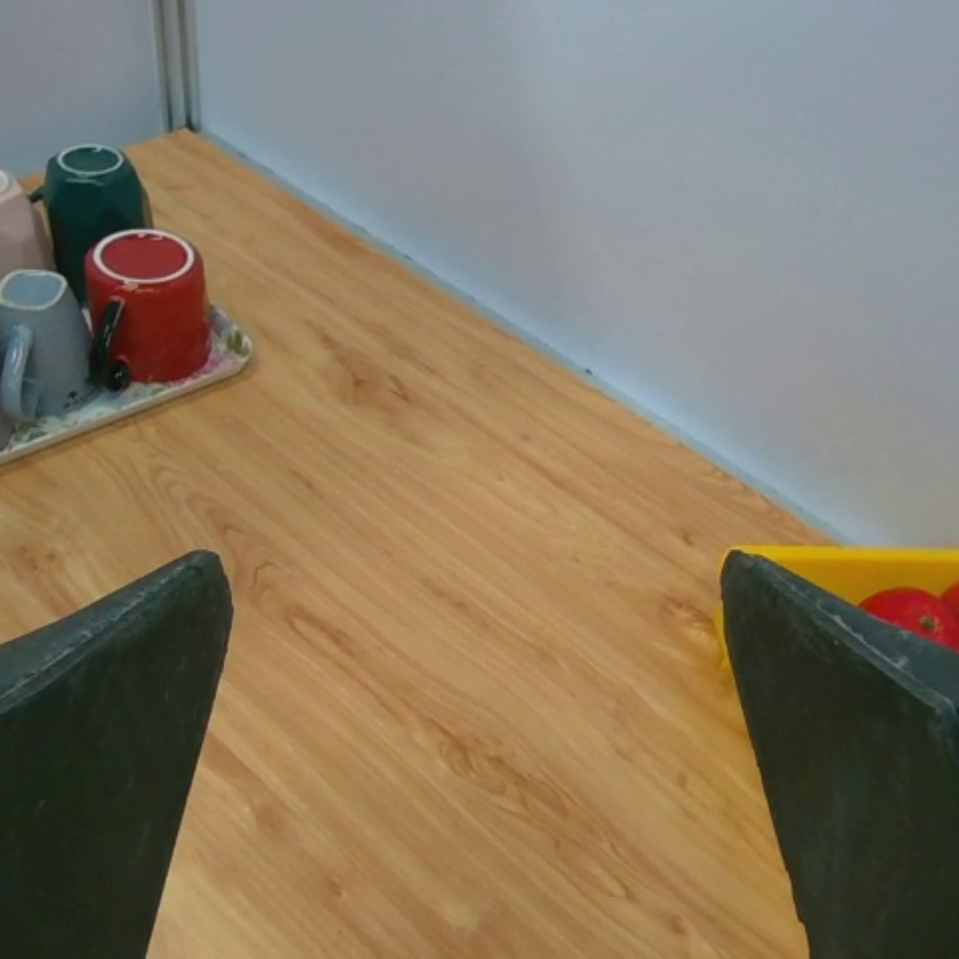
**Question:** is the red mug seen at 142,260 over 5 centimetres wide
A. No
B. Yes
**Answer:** B

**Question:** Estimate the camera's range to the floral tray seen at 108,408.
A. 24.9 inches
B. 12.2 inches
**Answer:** A

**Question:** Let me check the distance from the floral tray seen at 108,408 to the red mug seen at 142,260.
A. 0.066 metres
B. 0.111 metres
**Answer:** B

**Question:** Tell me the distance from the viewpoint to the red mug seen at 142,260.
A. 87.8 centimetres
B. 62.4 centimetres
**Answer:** B

